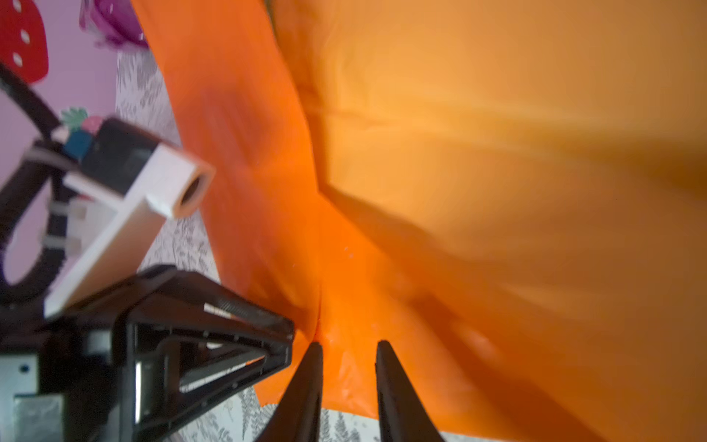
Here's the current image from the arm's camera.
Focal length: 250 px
**Question:** The spot at pixel x=607, y=84 and the spot at pixel x=137, y=150: which of them is farther from the lens?
**Answer:** The spot at pixel x=137, y=150

**Question:** Compute the depth of the spot at pixel x=509, y=403 in camera coordinates.
**Answer:** 10.2 centimeters

**Question:** How far is the spot at pixel x=607, y=84 to the spot at pixel x=447, y=414?
**Answer:** 14.0 centimeters

**Question:** From where this photo was taken, how far away is the spot at pixel x=131, y=416?
**Answer:** 11.2 centimeters

**Question:** Hey, which is nearer the camera, the spot at pixel x=447, y=414 or the spot at pixel x=320, y=34?
**Answer:** The spot at pixel x=447, y=414

